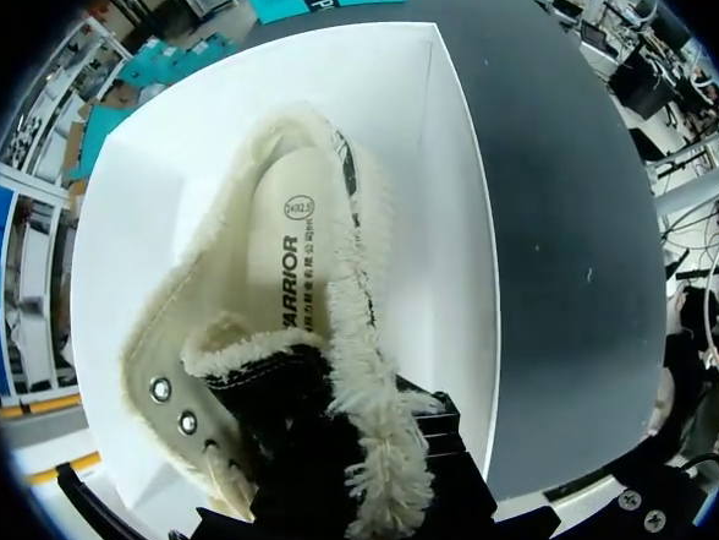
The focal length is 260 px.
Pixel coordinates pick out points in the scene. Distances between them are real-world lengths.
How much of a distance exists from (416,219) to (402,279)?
2.11 inches

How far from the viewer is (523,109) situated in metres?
0.222

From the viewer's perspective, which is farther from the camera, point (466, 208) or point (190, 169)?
point (190, 169)

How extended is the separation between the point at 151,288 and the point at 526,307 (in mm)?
383

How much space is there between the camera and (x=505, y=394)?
0.189 m

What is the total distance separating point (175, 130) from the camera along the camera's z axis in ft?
0.537

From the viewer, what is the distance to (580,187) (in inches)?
7.95

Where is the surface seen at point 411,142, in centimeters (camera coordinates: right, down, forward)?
(4.8, -12.2, 22.2)

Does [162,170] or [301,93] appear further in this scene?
[162,170]

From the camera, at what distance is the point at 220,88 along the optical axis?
132 mm

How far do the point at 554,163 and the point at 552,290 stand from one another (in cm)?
14.5

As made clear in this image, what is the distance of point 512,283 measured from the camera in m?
0.202

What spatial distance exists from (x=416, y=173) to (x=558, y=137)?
0.653 ft

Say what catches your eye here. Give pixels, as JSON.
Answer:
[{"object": "insole", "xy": [285, 254]}]

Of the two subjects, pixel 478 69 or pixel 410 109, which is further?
pixel 478 69

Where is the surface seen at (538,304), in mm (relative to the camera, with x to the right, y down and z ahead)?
(165, 30, 196)

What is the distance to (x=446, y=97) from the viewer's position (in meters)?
0.106

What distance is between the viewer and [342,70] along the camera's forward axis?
133mm
